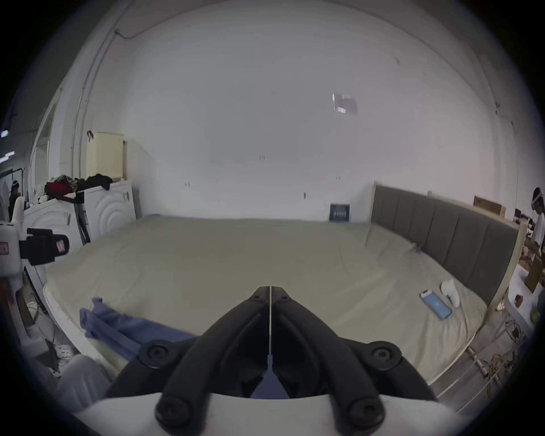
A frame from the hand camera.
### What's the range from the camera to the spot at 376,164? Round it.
Approximately 116 cm

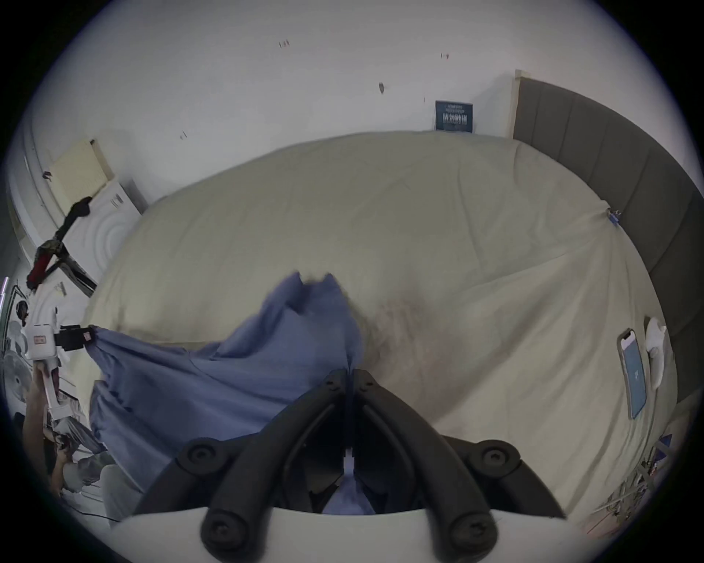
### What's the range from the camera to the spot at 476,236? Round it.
Approximately 28 cm

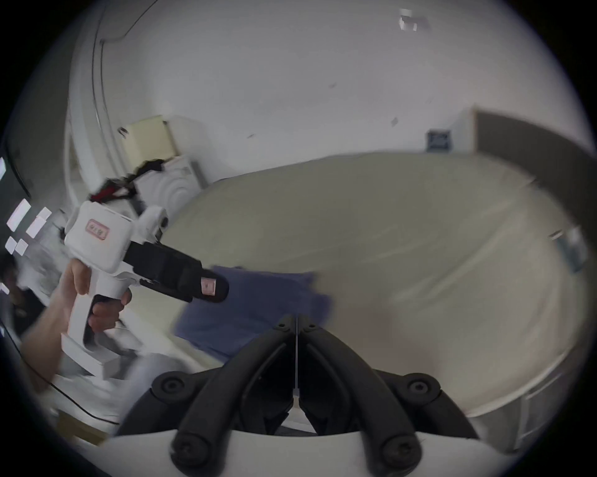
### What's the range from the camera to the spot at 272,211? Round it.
Approximately 56 cm

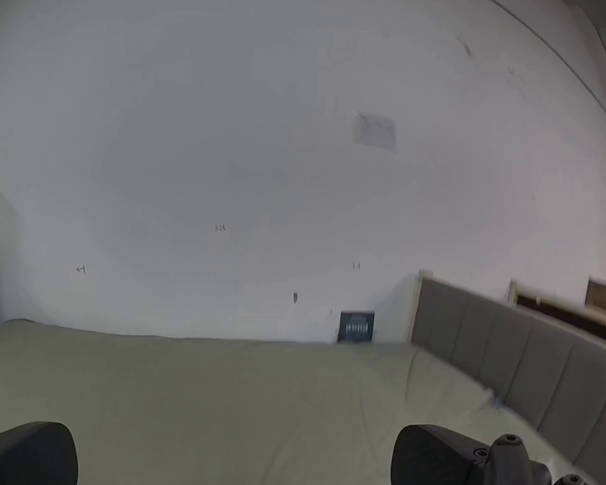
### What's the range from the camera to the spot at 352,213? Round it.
Approximately 127 cm

